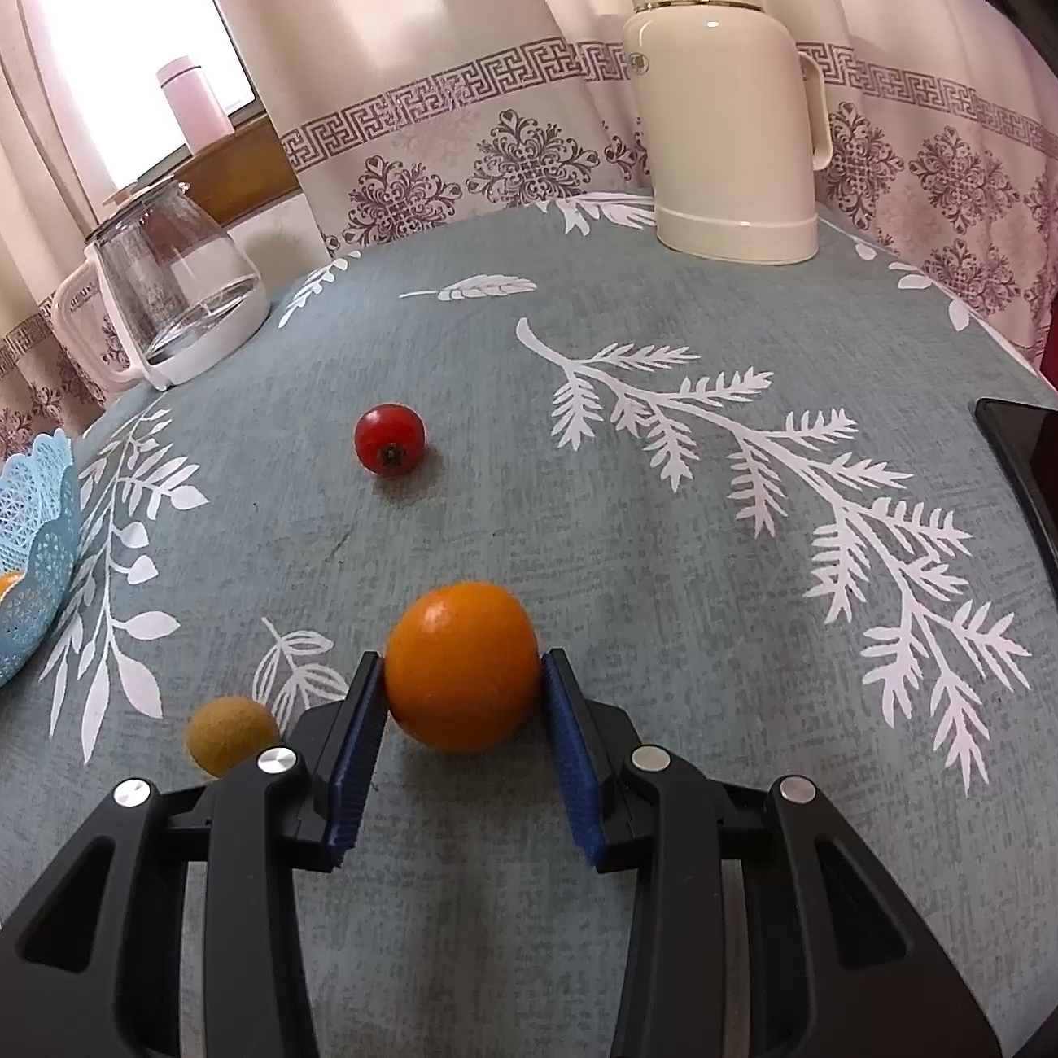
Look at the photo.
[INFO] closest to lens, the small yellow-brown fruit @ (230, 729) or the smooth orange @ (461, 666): the smooth orange
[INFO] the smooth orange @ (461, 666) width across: 34 millimetres
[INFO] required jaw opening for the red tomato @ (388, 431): 28 millimetres
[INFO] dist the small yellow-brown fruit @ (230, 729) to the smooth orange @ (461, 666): 74 millimetres
